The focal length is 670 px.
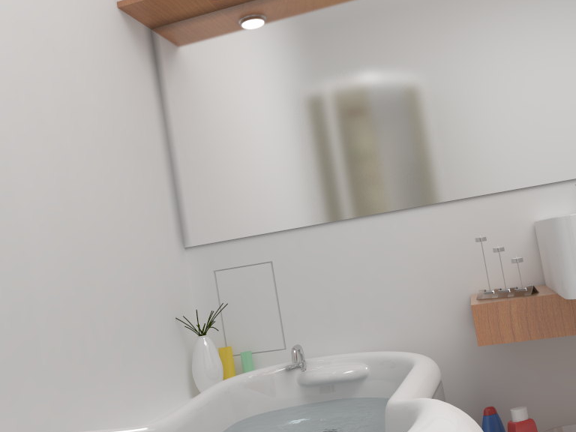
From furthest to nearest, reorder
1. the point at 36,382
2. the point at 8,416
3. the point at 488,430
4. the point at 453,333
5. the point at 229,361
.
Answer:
the point at 229,361, the point at 453,333, the point at 488,430, the point at 36,382, the point at 8,416

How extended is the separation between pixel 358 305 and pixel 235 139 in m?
0.78

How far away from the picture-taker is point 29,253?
168 centimetres

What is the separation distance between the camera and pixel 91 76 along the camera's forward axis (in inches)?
84.0

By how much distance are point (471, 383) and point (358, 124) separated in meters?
0.99

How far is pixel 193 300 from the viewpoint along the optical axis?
2.59m

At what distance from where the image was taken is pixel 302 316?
8.11 ft

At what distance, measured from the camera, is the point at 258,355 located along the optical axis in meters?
2.51

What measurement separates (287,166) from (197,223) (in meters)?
0.42

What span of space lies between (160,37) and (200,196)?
26.0 inches

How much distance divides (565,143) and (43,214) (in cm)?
167

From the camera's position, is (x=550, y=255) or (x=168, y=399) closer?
(x=550, y=255)

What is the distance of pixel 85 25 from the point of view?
85.1 inches

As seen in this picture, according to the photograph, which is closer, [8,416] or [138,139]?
[8,416]

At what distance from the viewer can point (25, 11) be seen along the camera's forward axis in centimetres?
185

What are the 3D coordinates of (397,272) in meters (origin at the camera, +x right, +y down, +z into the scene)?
(0.39, 0.20, 2.39)

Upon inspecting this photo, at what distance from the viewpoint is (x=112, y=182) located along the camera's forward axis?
2.15m

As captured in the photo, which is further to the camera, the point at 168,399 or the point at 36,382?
the point at 168,399

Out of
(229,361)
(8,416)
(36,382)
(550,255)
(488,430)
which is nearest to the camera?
(8,416)

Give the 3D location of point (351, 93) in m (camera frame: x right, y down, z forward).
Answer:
(0.23, -0.45, 2.44)

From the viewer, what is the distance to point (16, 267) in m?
1.62

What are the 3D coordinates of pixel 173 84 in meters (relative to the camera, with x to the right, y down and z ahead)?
(-0.45, -0.52, 2.63)

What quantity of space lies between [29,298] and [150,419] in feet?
2.22
